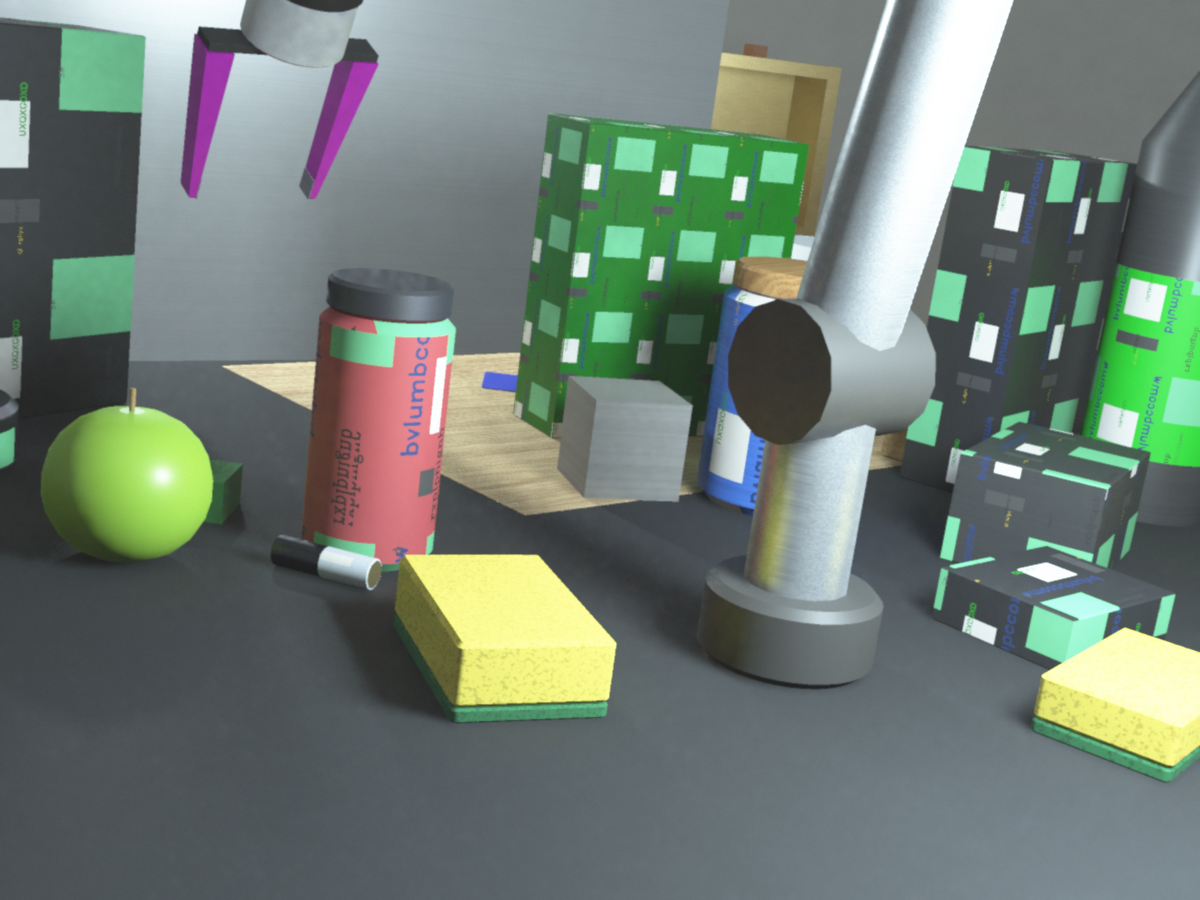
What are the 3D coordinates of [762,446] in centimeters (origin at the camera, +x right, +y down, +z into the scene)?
(9.1, -0.2, 88.1)

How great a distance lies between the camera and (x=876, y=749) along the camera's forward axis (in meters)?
0.611

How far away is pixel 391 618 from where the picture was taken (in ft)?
2.224

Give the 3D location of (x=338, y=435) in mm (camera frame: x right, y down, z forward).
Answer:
(-118, -7, 710)

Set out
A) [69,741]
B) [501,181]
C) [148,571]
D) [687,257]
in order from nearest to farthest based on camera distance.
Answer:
[69,741] < [148,571] < [687,257] < [501,181]

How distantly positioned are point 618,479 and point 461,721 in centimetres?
32.4

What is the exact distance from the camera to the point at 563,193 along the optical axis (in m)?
0.989

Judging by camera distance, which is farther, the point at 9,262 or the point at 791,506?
the point at 9,262

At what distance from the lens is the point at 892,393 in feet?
2.113

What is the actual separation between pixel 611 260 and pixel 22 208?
350 mm

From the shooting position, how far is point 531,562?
0.673m

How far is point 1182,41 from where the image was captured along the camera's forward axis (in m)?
3.371

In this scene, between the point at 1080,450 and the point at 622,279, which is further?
the point at 622,279

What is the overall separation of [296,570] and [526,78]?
89.5cm

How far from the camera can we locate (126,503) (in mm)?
667

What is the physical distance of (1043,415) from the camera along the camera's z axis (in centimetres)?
103.2

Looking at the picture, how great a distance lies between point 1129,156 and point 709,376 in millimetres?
2678
